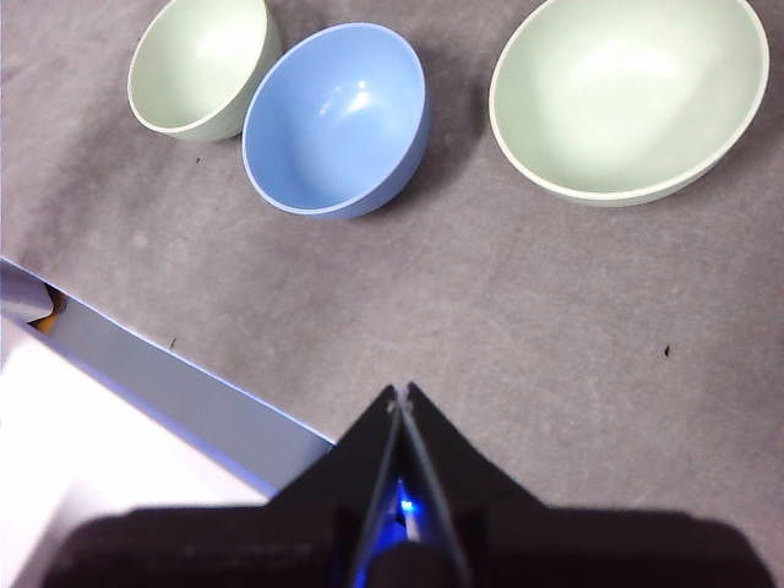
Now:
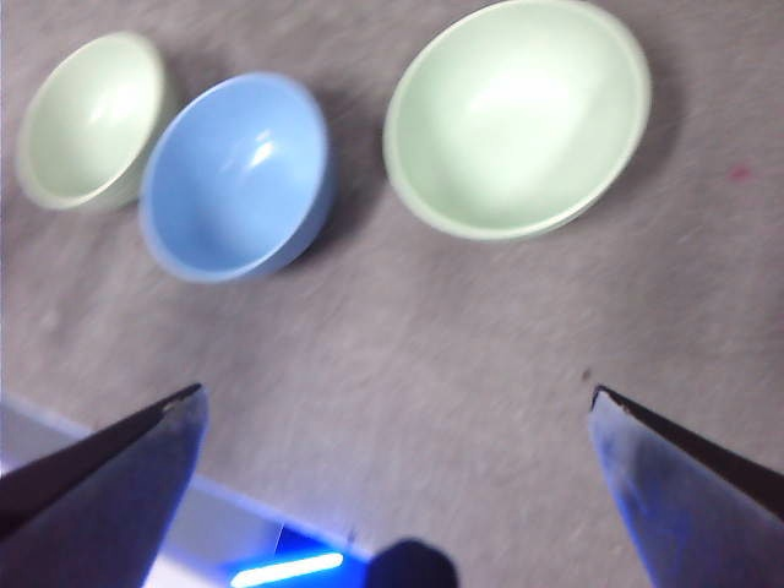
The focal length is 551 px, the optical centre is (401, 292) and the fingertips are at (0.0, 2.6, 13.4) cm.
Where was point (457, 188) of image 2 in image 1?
[552, 151]
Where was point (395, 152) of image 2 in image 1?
[493, 110]
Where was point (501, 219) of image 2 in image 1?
[596, 185]
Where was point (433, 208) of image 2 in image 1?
[526, 168]
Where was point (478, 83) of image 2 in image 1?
[584, 50]
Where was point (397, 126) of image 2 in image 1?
[498, 85]
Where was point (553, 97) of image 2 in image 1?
[662, 68]
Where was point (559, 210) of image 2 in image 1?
[659, 180]
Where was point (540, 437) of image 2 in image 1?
[611, 406]
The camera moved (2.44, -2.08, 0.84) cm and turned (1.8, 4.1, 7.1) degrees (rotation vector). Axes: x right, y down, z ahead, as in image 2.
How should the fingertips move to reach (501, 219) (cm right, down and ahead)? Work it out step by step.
In image 1: (596, 185)
Lens distortion: small
Without the rotation = (596, 185) rotated by (-1.8, -4.1, -7.1) degrees = (539, 185)
Disparity in x = 539 - 501 = 38 px
Pixels from centre = 539 - 401 = 138 px
Depth = (focal length * move right - pixels from centre * move ahead) / disparity = (551 * 2.44 - 138 * 0.84) / 38 = (1344.44 - 115.92) / 38 = 1228.52 / 38 = 32.3 cm
Right of the camera = (x - centre x) * depth / focal length = (501 - 401) * 32.3 / 551 = 5.9 cm
Down from the camera = (y - centre y) * depth / focal length = (219 - 292) * 32.3 / 551 = -4.3 cm
From the fingertips = (right, down, depth) - fingertips = (5.9, -4.3, 32.3) - (0.0, 2.6, 13.4) = (5.9, -6.9, 18.9) cm
Between the fingers? no
